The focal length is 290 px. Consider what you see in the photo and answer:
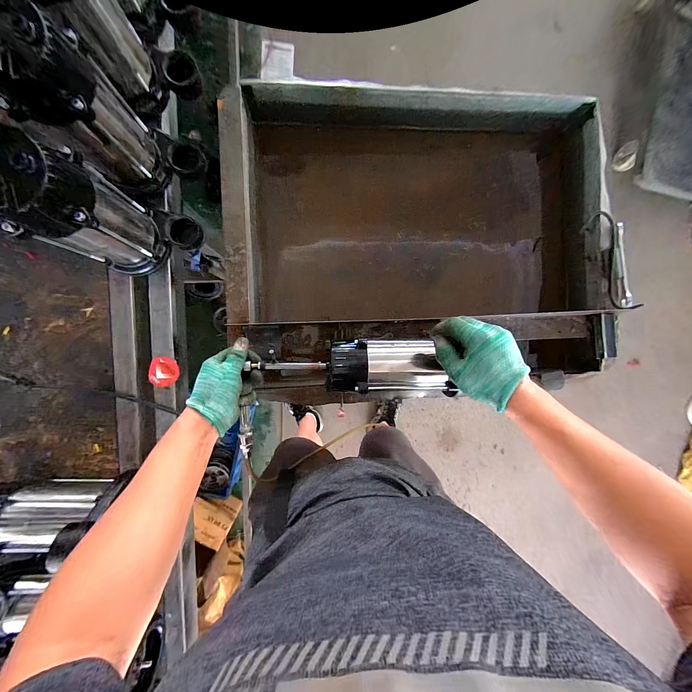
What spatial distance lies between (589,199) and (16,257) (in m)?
1.057

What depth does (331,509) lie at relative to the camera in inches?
14.09

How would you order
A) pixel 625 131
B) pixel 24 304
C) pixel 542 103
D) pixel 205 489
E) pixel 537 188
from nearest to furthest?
1. pixel 24 304
2. pixel 542 103
3. pixel 537 188
4. pixel 205 489
5. pixel 625 131

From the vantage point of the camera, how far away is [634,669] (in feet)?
0.608

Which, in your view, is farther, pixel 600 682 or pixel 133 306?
pixel 133 306

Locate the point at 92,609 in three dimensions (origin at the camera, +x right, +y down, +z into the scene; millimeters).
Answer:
(-227, 236, 261)

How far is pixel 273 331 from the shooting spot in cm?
52.4

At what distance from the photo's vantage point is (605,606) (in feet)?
4.322

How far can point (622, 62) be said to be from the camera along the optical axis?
4.213 feet

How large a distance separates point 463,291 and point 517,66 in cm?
142.5

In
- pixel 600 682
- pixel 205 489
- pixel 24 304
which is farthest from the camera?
pixel 205 489

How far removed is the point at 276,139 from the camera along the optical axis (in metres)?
0.709

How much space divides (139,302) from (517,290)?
2.726 feet

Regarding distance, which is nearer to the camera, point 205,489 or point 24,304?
point 24,304

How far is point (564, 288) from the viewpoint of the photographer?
65.7 cm

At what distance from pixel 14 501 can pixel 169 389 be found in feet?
0.820

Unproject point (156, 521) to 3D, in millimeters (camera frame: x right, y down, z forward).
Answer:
(-208, 192, 320)

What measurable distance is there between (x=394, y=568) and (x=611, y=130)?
2.007m

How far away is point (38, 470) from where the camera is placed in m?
0.505

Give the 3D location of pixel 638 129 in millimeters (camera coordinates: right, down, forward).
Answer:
(1219, -903, 1217)

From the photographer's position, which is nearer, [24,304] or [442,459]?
[24,304]

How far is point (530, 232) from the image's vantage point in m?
0.729

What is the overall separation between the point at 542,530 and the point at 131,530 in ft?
6.054
